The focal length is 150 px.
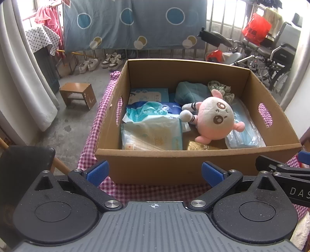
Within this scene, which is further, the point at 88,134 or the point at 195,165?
the point at 88,134

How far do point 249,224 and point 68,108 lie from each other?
4.520ft

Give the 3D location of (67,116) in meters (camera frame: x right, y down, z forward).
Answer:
(-0.749, -0.103, 1.062)

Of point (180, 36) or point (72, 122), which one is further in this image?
point (180, 36)

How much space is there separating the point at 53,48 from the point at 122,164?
1513 millimetres

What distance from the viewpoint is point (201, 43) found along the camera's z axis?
1454mm

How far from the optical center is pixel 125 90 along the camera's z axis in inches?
14.20

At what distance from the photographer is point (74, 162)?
799 mm

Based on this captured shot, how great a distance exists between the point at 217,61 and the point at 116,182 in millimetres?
1177

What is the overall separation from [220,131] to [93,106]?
1074mm

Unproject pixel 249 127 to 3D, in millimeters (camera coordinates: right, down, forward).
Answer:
(255, -3, 337)

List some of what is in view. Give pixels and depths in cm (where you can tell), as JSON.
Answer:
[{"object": "green scrunchie", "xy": [223, 90], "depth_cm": 34.2}, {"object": "teal folded cloth", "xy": [192, 91], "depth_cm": 36.4}, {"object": "pink plush toy", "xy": [215, 122], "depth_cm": 28.1}, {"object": "cardboard box", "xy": [170, 165], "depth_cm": 18.0}, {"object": "small wooden stool", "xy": [78, 95]}, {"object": "wet wipes pack", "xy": [153, 134], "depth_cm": 29.6}]

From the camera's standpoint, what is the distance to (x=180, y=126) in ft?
0.97

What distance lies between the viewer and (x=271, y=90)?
944 millimetres

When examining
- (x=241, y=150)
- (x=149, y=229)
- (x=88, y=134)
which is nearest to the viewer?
(x=149, y=229)

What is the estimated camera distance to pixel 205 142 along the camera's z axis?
0.972 ft

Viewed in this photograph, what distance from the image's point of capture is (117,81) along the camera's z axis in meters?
0.28

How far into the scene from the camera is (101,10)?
1139 millimetres
